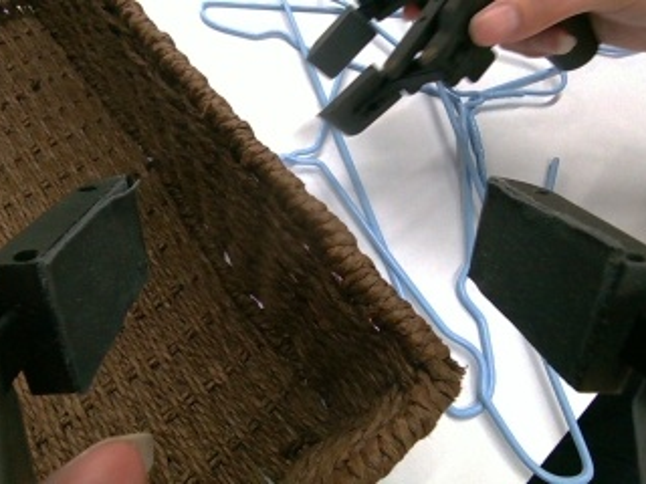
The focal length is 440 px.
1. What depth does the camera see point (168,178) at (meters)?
0.249 meters, roughly.
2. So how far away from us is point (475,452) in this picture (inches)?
That's 8.6 inches.
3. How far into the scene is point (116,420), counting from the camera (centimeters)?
19.1 centimeters, roughly.
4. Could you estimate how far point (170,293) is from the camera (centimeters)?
Maybe 22.4 centimeters.
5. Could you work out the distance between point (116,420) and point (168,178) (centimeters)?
Close to 13.2 centimeters.
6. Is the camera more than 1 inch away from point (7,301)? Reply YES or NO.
YES.
